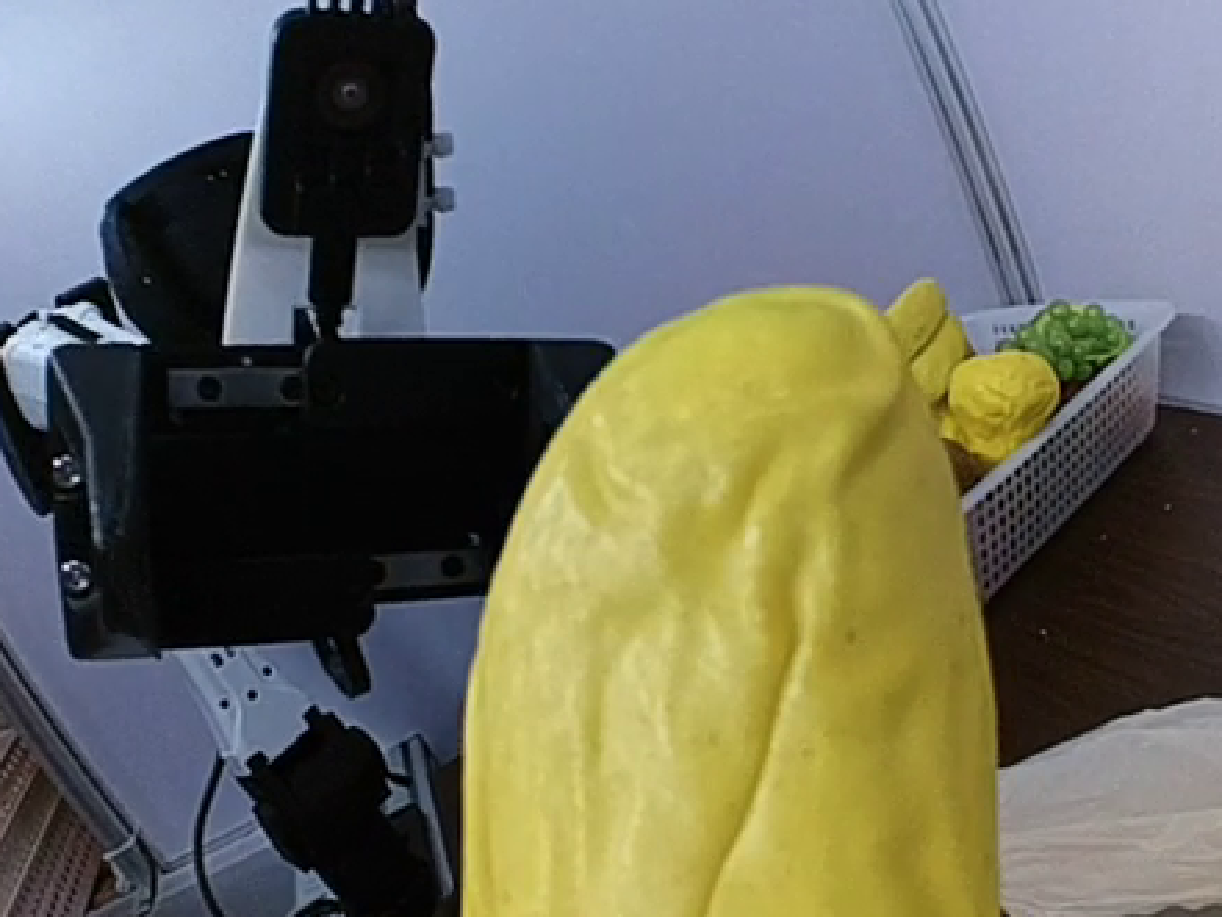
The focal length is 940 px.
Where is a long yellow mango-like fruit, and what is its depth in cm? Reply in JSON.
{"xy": [730, 874], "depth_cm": 6.0}
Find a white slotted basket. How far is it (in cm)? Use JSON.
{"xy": [1029, 497], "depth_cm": 61.1}
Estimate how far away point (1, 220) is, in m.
0.572
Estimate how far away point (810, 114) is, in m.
0.841
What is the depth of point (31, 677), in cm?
61.8
